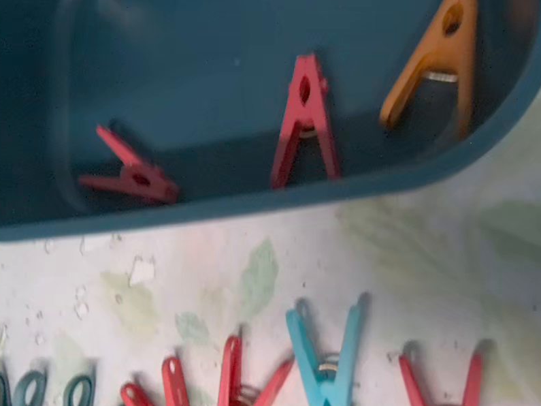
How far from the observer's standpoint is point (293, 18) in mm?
220

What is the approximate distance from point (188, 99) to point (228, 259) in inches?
3.09

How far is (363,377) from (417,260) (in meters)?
0.051

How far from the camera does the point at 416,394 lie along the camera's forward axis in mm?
173

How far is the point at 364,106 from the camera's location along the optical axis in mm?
203

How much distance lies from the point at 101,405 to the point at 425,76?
0.213 meters

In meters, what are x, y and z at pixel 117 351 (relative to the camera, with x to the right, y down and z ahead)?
(-0.079, 0.071, 0.234)

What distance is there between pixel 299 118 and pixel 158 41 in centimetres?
9.6

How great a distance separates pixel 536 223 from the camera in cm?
17.7

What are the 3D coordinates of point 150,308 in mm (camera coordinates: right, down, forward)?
(-60, 50, 230)

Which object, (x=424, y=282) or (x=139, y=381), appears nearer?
(x=424, y=282)

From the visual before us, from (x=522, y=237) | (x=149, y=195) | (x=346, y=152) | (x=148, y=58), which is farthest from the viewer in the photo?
(x=148, y=58)

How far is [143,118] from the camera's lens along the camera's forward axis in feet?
0.796

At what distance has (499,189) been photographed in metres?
0.183

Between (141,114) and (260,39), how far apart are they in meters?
0.072

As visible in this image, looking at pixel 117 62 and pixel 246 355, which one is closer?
pixel 246 355

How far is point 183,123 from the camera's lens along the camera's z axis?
0.767 feet

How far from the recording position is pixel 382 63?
0.203m

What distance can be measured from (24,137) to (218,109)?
0.104 m

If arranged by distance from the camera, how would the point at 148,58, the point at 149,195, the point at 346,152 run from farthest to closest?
the point at 148,58, the point at 149,195, the point at 346,152

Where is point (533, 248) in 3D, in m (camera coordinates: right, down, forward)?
(0.101, 0.016, 0.176)

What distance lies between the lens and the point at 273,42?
22.2 cm

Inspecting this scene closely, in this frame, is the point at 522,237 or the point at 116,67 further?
the point at 116,67
